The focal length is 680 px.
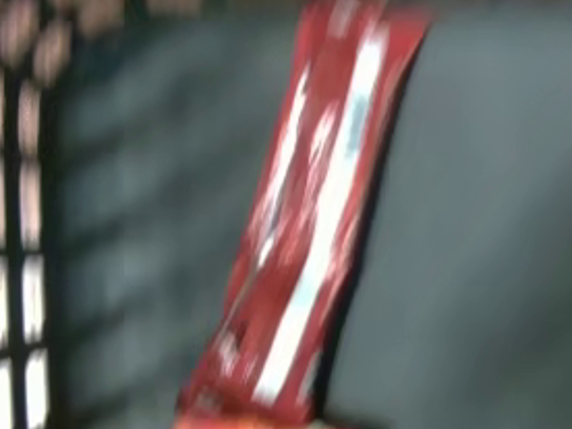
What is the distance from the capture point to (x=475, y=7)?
0.273m

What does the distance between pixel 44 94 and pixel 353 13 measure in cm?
12.5

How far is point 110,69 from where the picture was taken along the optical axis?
0.296 m

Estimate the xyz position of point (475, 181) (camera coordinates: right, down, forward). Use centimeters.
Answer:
(8.2, -1.4, 28.2)

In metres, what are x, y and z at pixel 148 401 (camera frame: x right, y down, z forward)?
(-0.056, 0.078, 0.288)

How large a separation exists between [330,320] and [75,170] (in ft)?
0.398

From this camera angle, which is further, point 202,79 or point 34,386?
point 202,79

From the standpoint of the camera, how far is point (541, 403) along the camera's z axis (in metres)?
0.271

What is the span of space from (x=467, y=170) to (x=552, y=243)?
0.048 m

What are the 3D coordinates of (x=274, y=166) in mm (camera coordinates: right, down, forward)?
(-3, -18, 274)

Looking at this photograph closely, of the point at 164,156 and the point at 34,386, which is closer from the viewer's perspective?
the point at 34,386

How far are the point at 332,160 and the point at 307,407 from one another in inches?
3.82

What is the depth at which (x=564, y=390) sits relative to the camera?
0.889 feet

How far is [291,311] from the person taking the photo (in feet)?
0.858

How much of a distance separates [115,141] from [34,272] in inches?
2.44

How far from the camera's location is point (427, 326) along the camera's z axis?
0.280 meters

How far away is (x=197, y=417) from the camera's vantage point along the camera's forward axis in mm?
261

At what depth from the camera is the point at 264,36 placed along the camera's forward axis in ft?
0.959

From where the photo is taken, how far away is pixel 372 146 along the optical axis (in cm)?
27.2

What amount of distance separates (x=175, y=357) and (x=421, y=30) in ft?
0.561
